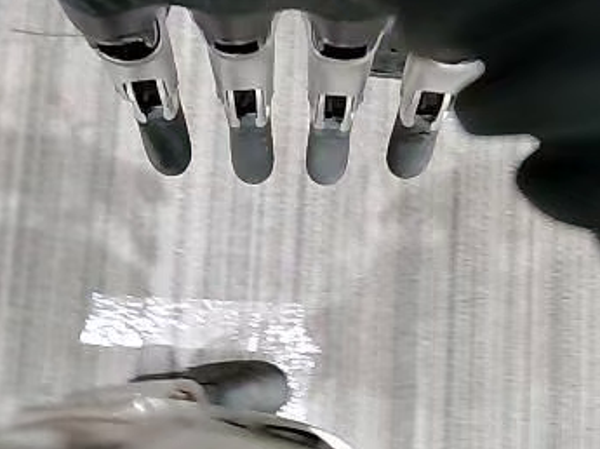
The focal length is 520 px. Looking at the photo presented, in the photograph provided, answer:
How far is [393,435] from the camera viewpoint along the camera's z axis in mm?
566

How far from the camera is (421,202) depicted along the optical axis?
0.606m

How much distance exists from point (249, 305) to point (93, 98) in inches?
11.29

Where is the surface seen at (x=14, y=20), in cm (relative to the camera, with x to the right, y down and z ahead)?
(-31.5, -22.6, 59.3)

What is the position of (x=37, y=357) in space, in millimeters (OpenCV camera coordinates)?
(-276, 140, 542)

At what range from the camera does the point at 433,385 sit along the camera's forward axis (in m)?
0.579

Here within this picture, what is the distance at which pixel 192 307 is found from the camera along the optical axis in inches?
22.14

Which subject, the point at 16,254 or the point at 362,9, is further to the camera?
the point at 16,254

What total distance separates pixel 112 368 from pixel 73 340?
0.050 m

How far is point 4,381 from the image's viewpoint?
536 millimetres

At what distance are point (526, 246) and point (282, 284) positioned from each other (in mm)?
283

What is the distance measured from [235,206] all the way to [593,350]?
0.438 metres

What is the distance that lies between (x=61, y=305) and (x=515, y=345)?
0.501 meters

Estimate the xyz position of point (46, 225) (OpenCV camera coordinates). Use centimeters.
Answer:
(-27.2, 0.1, 56.3)

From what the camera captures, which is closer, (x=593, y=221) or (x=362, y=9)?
(x=593, y=221)

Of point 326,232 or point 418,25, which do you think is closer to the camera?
point 418,25

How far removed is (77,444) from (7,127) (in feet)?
1.646

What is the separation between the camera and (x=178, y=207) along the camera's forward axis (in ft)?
1.891

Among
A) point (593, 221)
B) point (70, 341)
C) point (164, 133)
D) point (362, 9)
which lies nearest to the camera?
point (593, 221)

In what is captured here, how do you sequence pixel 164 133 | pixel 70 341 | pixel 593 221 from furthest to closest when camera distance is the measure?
pixel 70 341 > pixel 164 133 > pixel 593 221

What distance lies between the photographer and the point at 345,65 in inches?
5.88

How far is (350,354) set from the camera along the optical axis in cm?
57.3

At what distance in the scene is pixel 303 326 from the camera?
572 mm
